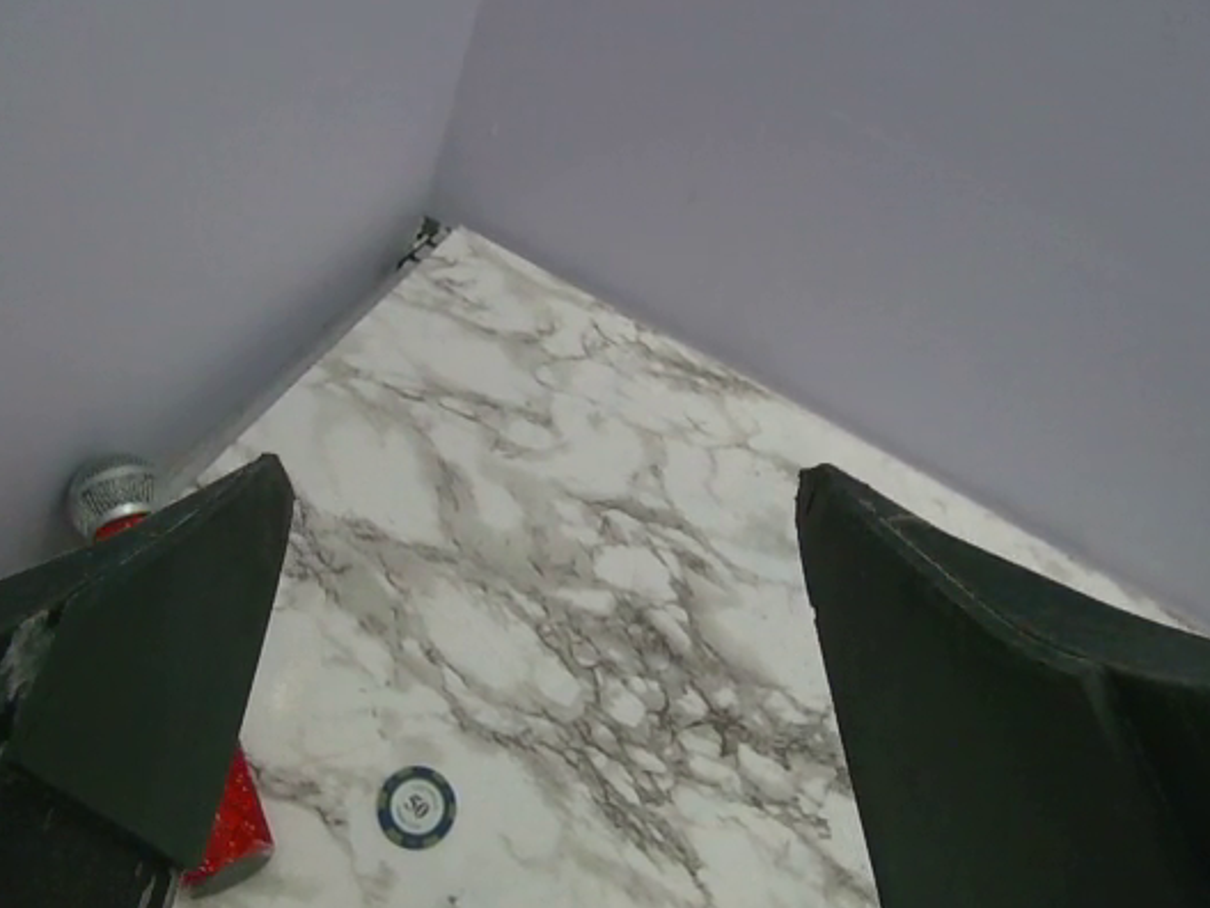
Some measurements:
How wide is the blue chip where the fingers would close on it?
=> 0.04 m
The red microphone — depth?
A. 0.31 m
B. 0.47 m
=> B
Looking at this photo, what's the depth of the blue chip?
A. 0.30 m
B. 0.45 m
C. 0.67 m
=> B
